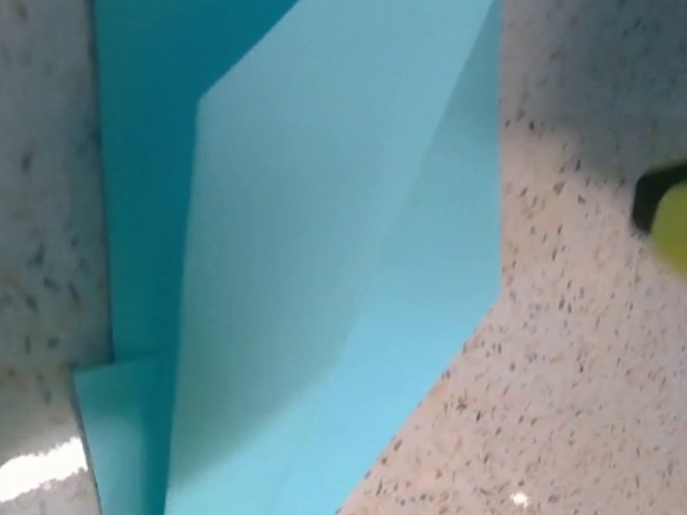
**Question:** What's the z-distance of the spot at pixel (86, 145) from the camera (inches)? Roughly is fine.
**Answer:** 4

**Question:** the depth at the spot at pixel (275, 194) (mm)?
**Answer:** 128

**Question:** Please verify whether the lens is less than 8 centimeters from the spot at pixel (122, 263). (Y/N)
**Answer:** N

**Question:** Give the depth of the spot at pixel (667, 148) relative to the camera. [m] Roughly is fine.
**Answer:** 0.21

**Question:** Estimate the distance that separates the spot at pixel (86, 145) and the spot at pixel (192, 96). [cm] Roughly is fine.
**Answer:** 2

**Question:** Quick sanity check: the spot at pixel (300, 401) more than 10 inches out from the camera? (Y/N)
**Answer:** N

